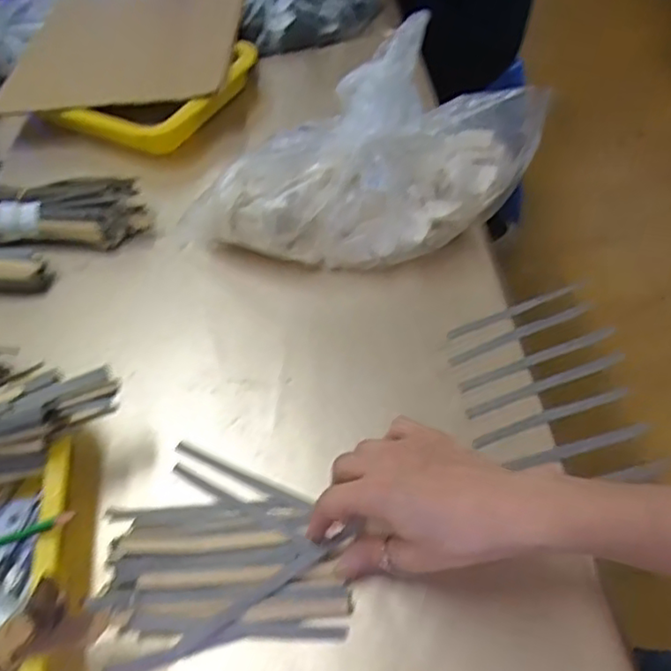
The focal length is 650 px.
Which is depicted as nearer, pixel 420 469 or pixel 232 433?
pixel 420 469

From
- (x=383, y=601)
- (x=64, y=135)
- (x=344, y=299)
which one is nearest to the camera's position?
(x=383, y=601)

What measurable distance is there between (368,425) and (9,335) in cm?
33.8

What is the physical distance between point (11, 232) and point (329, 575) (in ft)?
1.477

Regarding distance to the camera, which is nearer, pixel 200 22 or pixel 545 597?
pixel 545 597

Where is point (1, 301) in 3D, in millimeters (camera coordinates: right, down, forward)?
(-306, -31, 611)

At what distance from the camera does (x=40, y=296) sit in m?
0.612

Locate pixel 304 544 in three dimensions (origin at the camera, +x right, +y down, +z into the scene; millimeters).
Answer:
(-20, 136, 426)

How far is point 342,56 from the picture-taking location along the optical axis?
81.5cm

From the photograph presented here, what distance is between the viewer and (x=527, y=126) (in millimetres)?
539

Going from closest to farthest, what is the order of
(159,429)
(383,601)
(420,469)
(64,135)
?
1. (420,469)
2. (383,601)
3. (159,429)
4. (64,135)

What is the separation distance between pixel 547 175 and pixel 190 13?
1109mm

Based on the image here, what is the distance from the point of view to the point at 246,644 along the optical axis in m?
0.403

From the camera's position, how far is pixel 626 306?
4.773 feet

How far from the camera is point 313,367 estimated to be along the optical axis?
52.7 cm

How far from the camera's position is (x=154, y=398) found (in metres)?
0.525

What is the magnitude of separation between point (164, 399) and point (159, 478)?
0.068m

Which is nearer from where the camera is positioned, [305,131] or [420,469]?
[420,469]

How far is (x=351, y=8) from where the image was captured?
0.880 meters

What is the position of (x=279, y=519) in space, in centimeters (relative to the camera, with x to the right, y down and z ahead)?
(-3.7, 12.5, 44.3)

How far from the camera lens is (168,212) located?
66.4cm

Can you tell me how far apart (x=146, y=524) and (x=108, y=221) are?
306 mm

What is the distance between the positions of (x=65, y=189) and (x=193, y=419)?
0.923ft
